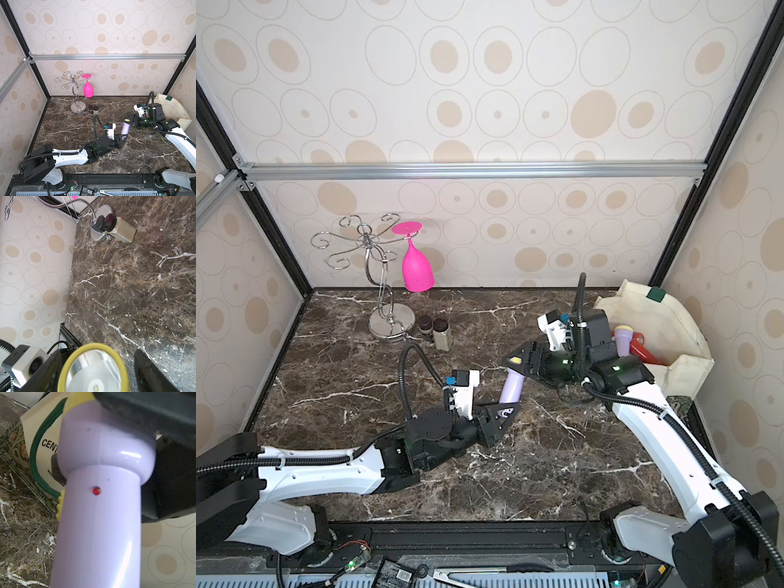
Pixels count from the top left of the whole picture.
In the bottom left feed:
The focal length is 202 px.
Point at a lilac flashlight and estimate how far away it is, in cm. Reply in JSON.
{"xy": [98, 555], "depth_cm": 7.1}
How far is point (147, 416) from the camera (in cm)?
6.5
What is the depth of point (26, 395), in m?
0.696
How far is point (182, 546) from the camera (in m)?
0.561
